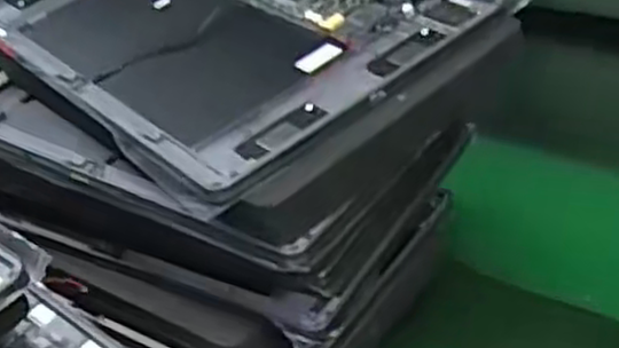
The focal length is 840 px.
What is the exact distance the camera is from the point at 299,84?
0.370 m

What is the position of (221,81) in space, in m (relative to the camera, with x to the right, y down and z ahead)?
(-0.039, -0.041, 0.380)

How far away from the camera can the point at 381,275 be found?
0.405 m

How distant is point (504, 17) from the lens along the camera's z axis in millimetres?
378

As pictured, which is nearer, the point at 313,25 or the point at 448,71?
the point at 448,71

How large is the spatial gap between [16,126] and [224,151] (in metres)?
0.152

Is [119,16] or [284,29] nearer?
[284,29]

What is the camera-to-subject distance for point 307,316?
366 millimetres

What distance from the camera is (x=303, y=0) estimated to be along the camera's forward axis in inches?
16.67

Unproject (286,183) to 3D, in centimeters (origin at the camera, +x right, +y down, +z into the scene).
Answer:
(-0.9, 0.4, 32.1)

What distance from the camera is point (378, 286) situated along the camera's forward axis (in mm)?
405

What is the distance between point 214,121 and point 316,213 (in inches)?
2.48

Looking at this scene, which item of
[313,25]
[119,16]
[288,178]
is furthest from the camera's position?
[119,16]

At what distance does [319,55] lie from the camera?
0.385m

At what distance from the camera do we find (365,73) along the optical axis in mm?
366

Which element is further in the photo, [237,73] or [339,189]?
[237,73]

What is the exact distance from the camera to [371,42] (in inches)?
15.08

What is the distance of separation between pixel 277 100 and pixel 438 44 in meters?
0.073

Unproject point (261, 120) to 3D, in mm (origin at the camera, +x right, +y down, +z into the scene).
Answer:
(-20, -22, 350)

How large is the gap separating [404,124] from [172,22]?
0.153 m

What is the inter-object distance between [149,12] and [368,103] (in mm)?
162

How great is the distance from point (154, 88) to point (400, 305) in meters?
0.163

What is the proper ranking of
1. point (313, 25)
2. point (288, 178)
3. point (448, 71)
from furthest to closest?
point (313, 25), point (448, 71), point (288, 178)
